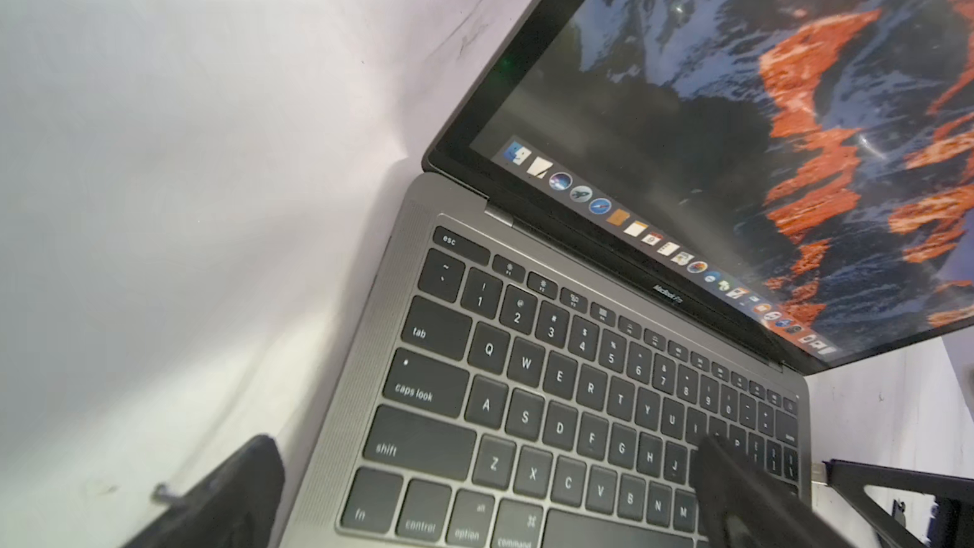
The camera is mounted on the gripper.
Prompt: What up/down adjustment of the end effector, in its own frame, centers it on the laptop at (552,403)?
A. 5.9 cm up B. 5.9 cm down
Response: B

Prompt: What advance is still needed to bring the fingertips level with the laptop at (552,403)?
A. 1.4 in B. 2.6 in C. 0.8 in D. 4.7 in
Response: B

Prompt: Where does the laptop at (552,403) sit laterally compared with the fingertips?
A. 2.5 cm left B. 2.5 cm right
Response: B

